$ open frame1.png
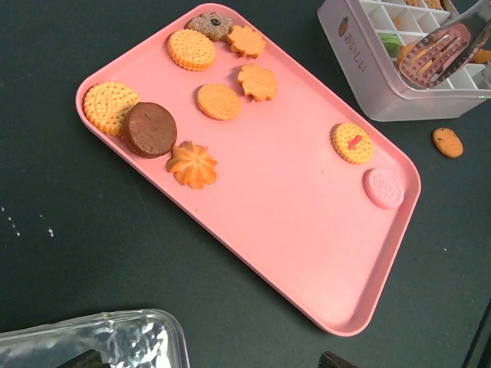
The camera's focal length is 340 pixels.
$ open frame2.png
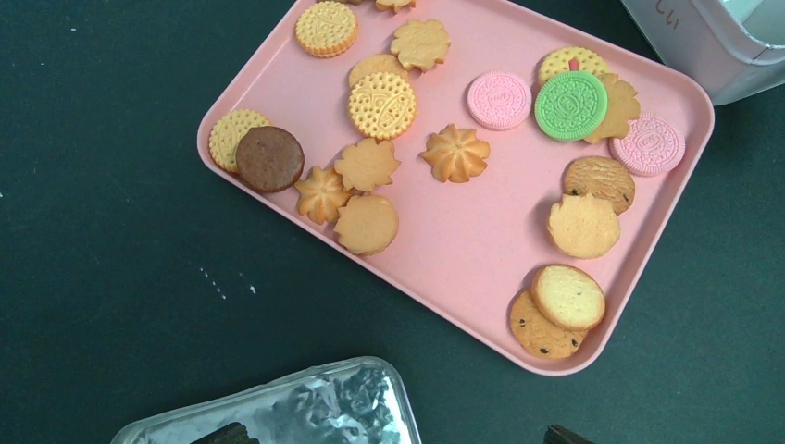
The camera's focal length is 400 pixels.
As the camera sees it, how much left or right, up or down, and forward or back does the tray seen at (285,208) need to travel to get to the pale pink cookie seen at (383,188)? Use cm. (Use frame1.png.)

10.8 centimetres right, 1.8 centimetres up, 3.8 centimetres forward.

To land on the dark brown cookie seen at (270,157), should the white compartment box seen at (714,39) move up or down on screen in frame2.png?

Down.

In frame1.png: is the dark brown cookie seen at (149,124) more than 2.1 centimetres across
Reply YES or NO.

YES.

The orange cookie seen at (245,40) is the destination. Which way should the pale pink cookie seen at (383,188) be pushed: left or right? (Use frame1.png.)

Left.

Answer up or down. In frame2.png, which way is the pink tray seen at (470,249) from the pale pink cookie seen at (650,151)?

Down.

